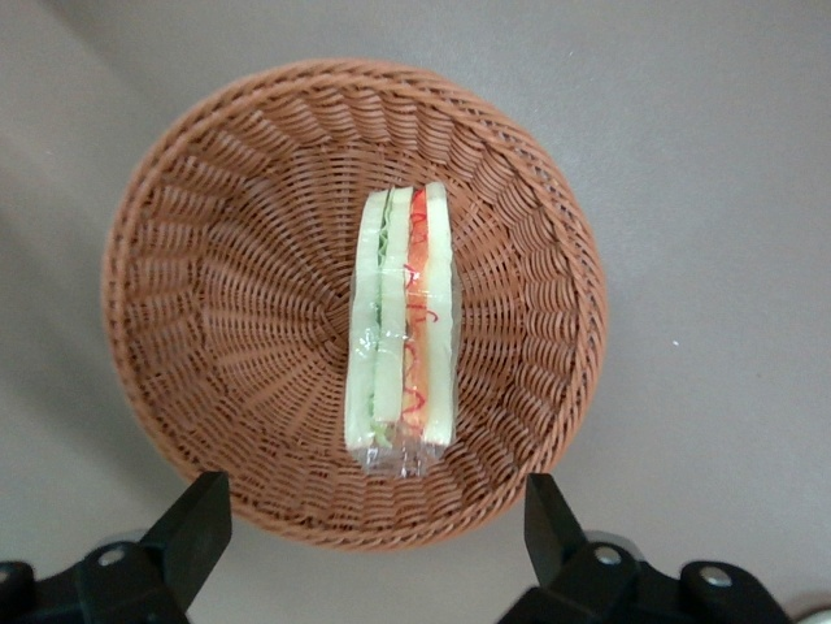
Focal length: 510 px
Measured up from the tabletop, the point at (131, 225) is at 5.5 cm.
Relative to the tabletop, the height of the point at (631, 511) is 0.0 cm.
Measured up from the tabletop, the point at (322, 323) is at 1.6 cm.
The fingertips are 18.6 cm off the tabletop.
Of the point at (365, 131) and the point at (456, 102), the point at (365, 131) is lower.
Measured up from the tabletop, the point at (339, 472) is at 1.8 cm.
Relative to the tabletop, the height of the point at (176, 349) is 2.7 cm.
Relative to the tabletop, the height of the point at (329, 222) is 1.6 cm.
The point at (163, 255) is 3.2 cm above the tabletop.
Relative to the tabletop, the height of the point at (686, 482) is 0.0 cm.
